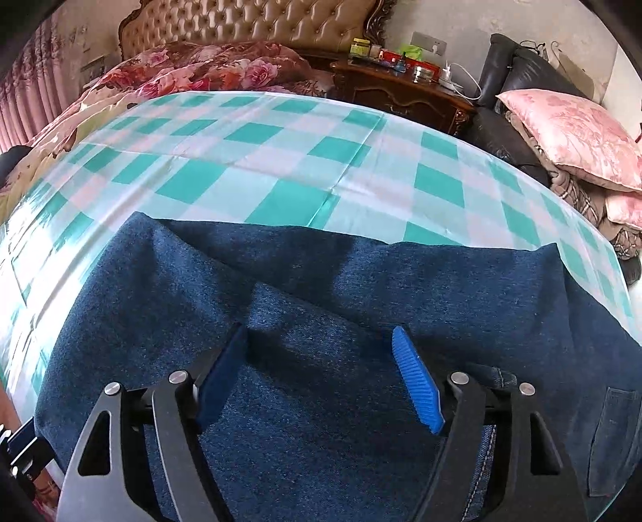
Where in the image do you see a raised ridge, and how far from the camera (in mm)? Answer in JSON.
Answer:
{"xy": [281, 297], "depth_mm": 119}

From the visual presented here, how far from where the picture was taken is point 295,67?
0.752 m

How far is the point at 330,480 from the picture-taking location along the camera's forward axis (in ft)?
0.256

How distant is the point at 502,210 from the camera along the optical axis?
8.75 inches

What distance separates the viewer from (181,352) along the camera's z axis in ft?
0.340

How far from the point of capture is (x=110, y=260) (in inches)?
4.57

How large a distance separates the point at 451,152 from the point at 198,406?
36.9cm

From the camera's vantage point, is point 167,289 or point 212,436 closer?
point 212,436

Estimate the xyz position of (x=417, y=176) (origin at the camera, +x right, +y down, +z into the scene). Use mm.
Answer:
(99, -95, 234)

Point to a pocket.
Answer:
(610, 438)

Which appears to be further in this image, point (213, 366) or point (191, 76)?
point (191, 76)

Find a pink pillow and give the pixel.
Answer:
(570, 133)

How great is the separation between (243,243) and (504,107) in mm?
1067

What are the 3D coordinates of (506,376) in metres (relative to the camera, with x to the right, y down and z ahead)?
(0.103, 0.062, 0.102)

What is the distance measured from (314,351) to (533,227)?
11.37 inches

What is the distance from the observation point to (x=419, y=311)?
129mm

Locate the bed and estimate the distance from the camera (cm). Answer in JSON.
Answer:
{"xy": [209, 68], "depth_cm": 57.5}

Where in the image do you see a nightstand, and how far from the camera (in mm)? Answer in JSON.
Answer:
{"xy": [401, 88], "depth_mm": 705}

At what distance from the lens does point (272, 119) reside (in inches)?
11.58

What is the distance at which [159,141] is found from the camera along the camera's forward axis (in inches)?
10.32

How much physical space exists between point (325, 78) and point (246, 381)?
3.905 ft
